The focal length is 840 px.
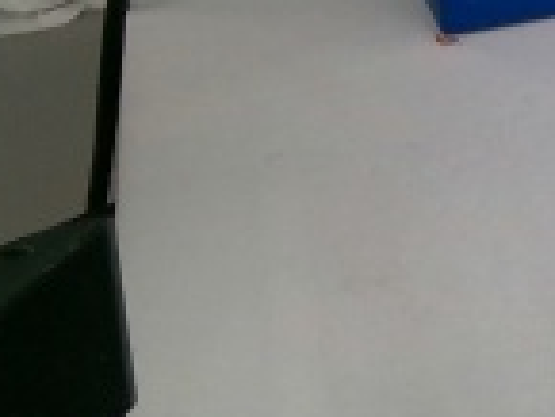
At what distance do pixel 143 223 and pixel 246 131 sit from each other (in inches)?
2.35

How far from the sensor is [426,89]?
0.351m

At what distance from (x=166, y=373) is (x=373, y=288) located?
0.070 metres

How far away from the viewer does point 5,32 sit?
1811mm

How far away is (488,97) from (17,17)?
5.265 feet

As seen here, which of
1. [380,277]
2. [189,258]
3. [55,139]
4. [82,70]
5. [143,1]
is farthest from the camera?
[82,70]

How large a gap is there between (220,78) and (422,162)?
0.113 m

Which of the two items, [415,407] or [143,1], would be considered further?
[143,1]

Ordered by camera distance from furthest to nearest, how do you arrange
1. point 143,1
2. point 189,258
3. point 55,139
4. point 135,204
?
1. point 55,139
2. point 143,1
3. point 135,204
4. point 189,258

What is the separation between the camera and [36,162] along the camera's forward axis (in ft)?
4.858

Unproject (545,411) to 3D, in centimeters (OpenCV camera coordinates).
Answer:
(7.7, 5.9, 23.0)

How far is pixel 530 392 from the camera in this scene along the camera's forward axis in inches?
9.29

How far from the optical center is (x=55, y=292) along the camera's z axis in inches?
3.31

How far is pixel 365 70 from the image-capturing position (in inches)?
14.57

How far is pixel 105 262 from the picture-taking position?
9.4 centimetres

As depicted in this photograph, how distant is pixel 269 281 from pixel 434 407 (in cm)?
7.7

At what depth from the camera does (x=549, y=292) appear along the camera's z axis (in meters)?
0.260

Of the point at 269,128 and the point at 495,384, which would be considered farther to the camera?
the point at 269,128

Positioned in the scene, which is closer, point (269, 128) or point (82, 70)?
point (269, 128)

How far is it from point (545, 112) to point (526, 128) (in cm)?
1.2

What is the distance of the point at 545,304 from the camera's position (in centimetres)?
25.7

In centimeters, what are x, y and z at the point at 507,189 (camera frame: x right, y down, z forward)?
(8.5, -0.7, 29.8)

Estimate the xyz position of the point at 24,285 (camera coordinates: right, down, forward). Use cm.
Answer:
(-2.2, 0.7, 8.0)
